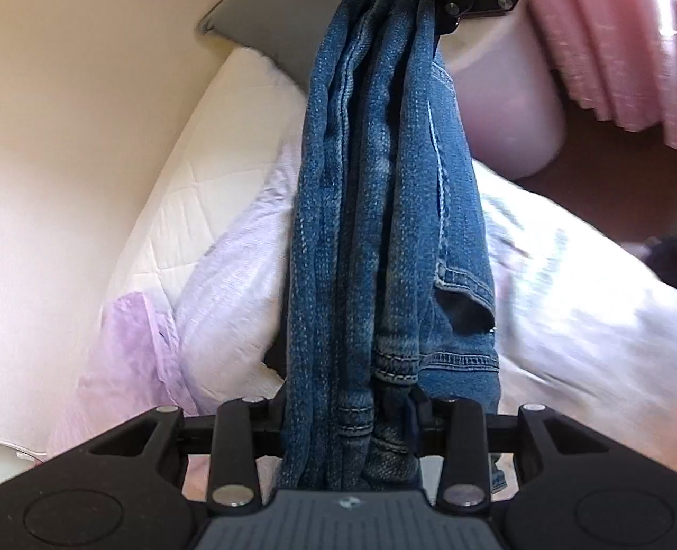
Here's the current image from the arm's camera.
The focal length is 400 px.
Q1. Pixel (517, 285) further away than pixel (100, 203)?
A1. nope

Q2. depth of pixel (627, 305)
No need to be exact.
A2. 34 cm

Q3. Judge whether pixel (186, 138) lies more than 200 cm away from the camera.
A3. nope

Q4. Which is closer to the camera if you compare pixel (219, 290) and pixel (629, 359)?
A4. pixel (629, 359)

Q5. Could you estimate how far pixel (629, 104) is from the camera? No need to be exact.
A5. 70 cm

